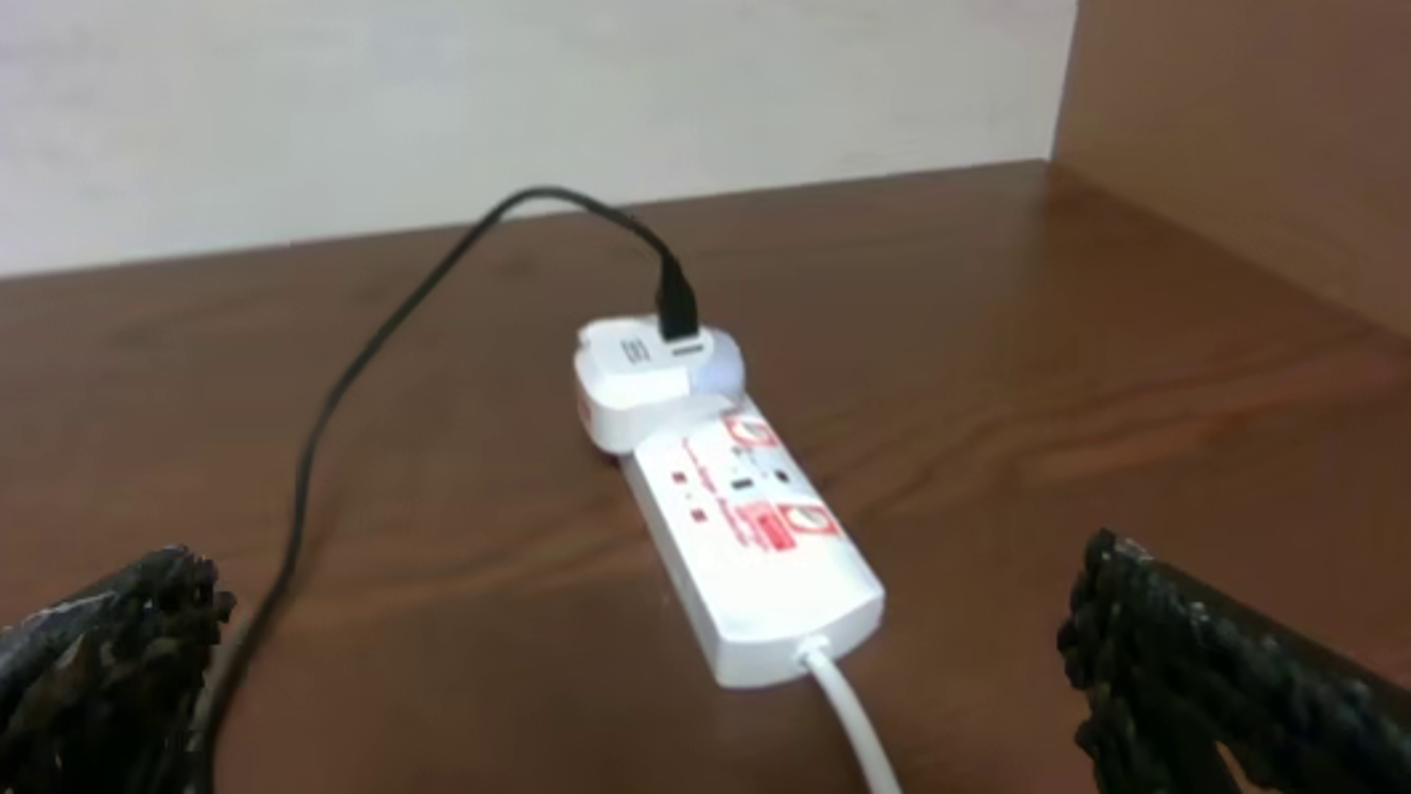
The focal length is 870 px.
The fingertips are 0.171 m off the table.
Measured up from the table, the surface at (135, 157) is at 0.074 m.
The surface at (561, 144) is 0.052 m above the table.
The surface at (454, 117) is 0.079 m above the table.
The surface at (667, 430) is 0.034 m above the table.
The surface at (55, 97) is 0.116 m above the table.
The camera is 0.247 m above the table.
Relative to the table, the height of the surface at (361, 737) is 0.000 m.
